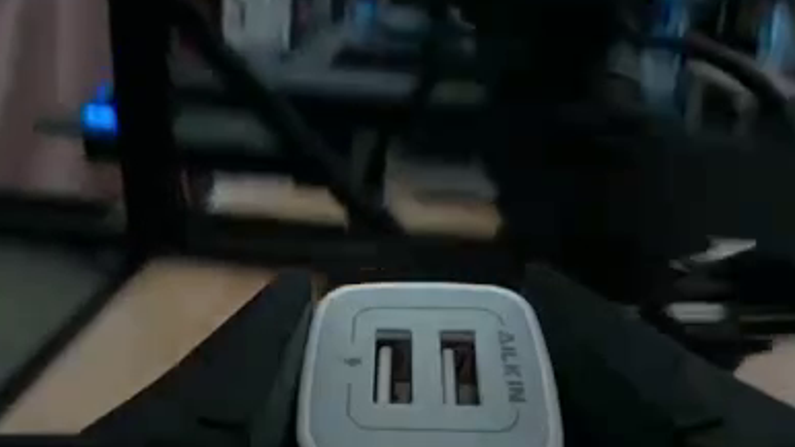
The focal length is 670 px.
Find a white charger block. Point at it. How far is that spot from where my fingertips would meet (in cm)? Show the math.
Where the fingertips would meet: at (415, 292), depth ≈ 10.9 cm
White charger block: at (429, 400), depth ≈ 7.4 cm
Ahead = object depth - fingertip depth = 7.4 - 10.9 = -3.5 cm
Right of the fingertips ≈ -0.2 cm
Down from the fingertips ≈ 0.6 cm
Distance = √(ahead² + right² + down²) = √((-3.5)² + (-0.2)² + 0.6²) = 3.6 cm
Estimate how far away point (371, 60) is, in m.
0.871
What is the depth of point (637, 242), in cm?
19.4
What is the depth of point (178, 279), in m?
0.521
